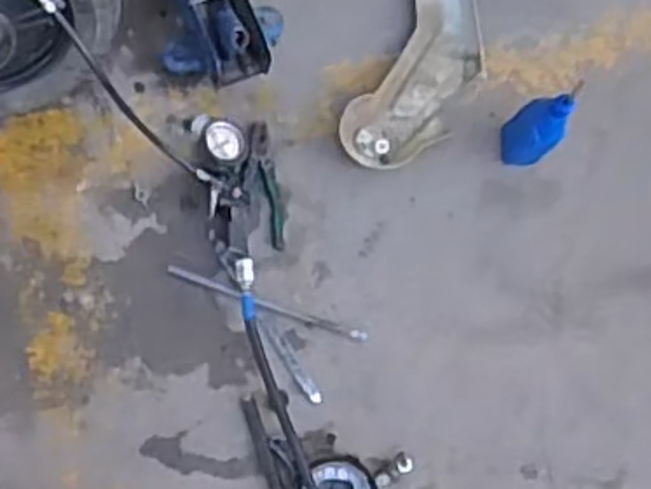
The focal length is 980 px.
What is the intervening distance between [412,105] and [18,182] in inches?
23.21

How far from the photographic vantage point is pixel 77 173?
4.611 ft

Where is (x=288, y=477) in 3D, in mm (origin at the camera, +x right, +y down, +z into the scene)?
(-51, 327, 1364)

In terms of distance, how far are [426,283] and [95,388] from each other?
1.662 ft

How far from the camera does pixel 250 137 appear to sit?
1454mm

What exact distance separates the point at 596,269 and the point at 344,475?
0.48m

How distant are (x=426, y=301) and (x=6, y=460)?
64.6 centimetres

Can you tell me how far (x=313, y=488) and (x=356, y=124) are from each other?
52.9cm

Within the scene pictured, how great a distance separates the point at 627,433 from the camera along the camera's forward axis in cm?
148.2

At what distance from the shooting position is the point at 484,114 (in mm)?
1509

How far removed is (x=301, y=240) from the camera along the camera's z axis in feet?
4.76

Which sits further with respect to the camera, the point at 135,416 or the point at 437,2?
the point at 437,2

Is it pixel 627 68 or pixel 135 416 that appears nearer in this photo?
pixel 135 416

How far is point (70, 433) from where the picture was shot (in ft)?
4.39

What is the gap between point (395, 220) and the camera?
1.48 metres

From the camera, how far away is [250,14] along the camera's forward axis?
4.584 feet

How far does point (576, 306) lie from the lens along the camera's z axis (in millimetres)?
1487

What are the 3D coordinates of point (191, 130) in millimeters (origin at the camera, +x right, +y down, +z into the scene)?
(-197, -167, 1436)

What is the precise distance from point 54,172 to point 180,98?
215 mm

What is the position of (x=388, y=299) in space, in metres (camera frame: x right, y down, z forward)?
(0.091, 0.082, 1.461)
